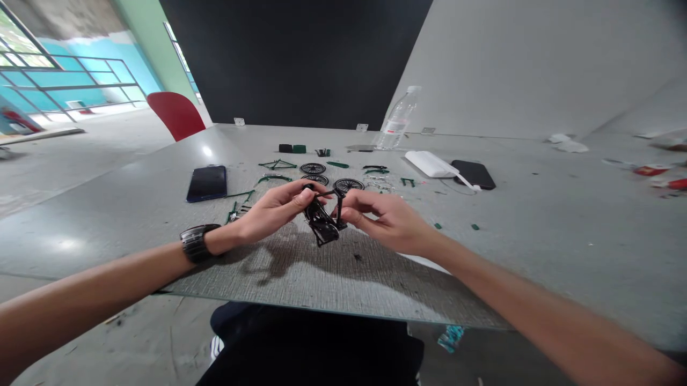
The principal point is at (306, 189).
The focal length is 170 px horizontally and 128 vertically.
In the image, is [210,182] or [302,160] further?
[302,160]

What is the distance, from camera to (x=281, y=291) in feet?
0.654

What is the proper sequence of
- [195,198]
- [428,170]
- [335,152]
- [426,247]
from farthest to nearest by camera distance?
[335,152]
[428,170]
[195,198]
[426,247]

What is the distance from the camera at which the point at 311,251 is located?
0.803 feet

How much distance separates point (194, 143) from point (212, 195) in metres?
0.394

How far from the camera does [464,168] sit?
447 millimetres

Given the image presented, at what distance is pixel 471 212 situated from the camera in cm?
32.1

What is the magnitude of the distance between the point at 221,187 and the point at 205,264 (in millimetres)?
213

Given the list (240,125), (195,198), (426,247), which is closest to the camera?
(426,247)

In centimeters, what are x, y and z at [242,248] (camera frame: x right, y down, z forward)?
(-9.4, 11.5, 24.5)

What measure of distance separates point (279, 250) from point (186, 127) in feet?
5.400

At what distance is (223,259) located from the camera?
0.231 metres

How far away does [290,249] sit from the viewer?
247 mm

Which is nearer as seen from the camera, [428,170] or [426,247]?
[426,247]

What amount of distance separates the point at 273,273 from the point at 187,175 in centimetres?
36.4

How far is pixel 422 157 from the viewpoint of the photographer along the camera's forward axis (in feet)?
1.541

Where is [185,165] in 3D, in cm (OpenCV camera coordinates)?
(-32.9, -8.9, 45.4)

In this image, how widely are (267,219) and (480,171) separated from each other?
0.572 m

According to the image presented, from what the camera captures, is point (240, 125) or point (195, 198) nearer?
point (195, 198)

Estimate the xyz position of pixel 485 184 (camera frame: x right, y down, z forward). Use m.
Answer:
(0.425, -0.018, 0.394)

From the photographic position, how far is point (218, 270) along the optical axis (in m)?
0.220

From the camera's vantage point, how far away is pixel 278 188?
0.204 meters

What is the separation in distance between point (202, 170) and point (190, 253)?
1.020 ft
